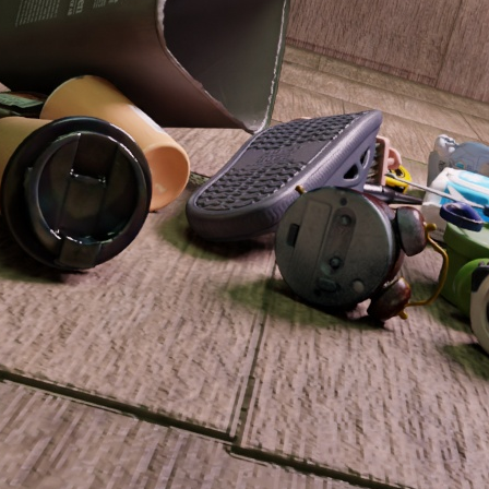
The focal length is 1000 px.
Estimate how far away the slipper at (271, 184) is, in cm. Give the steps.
Opposite edges: (187, 224), (381, 121)
Physical size across the line of sight ~ 18.3 cm
Size in pixels = sqrt((381 - 187)**2 + (224 - 121)**2) = 220 px
Depth = focal length * physical size / size in pixels = 1000 * 18.3 / 220 = 83.2 cm
